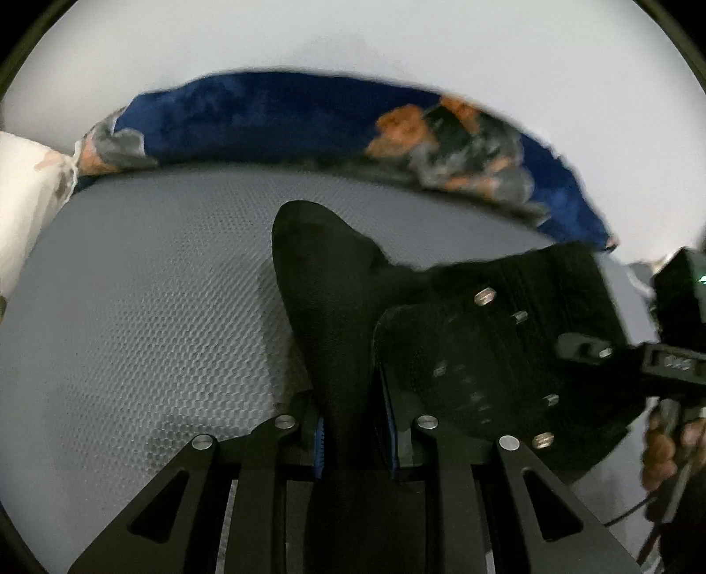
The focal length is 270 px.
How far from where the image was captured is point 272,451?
64 mm

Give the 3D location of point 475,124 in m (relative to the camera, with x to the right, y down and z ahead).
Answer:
(0.144, -0.205, 0.251)

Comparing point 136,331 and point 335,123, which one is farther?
point 335,123

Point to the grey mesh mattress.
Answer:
(132, 309)

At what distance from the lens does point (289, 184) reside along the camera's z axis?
26.2cm

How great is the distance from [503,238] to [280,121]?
29.5 centimetres

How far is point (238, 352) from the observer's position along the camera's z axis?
0.524 ft

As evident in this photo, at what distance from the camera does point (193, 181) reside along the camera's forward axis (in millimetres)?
237

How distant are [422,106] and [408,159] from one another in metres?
0.065

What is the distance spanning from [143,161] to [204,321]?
0.761ft

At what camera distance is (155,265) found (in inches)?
6.93

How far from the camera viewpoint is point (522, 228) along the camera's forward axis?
339 millimetres

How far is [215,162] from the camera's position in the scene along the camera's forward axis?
25.4cm

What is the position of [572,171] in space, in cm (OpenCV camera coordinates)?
(37.7, -21.8, 31.7)

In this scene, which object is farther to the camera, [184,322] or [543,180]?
[543,180]

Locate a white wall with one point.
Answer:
(353,35)

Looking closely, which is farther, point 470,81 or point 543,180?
point 543,180

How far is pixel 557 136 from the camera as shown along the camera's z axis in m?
0.296

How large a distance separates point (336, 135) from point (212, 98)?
0.461ft
